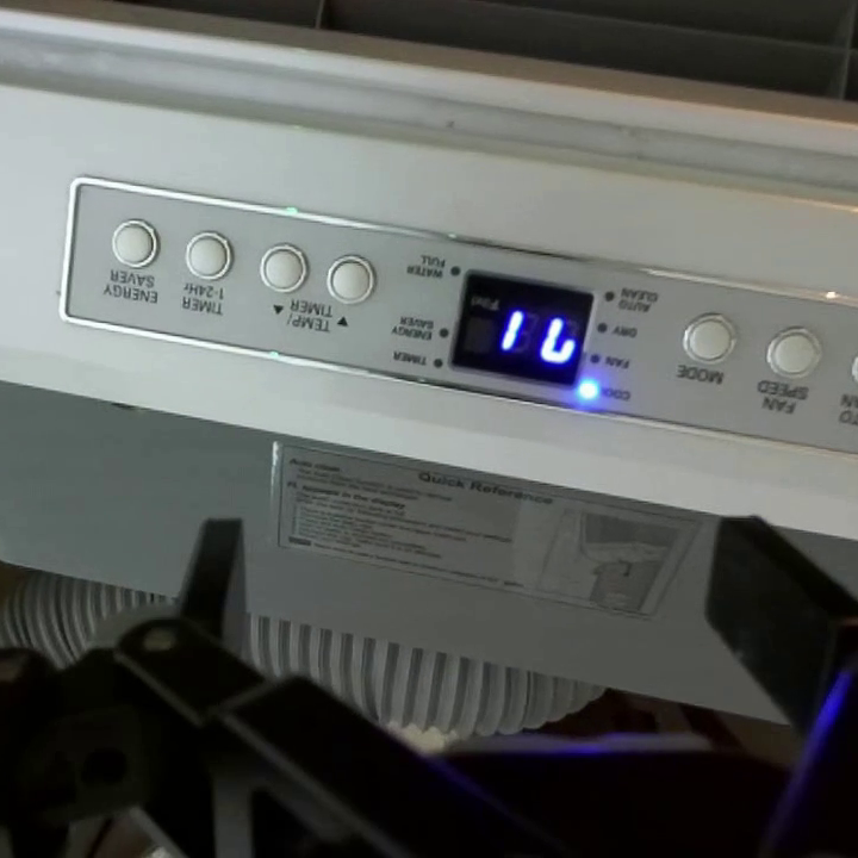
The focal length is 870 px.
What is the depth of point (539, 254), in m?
0.277
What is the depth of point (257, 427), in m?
0.302
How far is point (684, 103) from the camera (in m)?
0.270
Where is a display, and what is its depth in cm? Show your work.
Location: (522, 325)
Opposite edges: (461, 318), (582, 339)
Size in the image = √((582 - 461)² + (339 - 318)²) = 123 px
Real size ≈ 3.9 cm
Depth = focal length × real size / size in the image = 870 × 3.9 / 123 = 27.6 cm
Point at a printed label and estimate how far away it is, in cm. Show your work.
Location: (485, 532)
Opposite edges: (273, 489), (677, 568)
Size in the image = √((677 - 273)² + (568 - 489)²) = 412 px
Real size ≈ 15.6 cm
Depth = focal length × real size / size in the image = 870 × 15.6 / 412 = 32.9 cm
